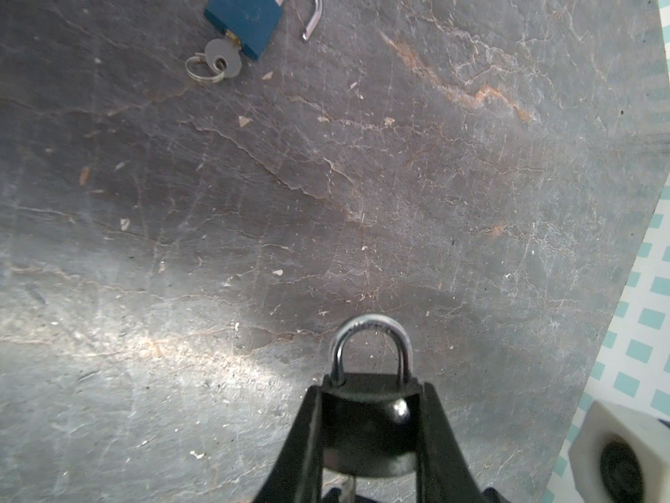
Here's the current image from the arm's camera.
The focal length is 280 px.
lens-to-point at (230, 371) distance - 7 in.
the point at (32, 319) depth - 5 in.
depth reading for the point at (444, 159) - 8 in.
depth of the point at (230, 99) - 5 in.
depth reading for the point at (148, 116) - 5 in.
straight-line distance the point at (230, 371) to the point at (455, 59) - 10 in.
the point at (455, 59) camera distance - 7 in.
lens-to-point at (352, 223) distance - 7 in.
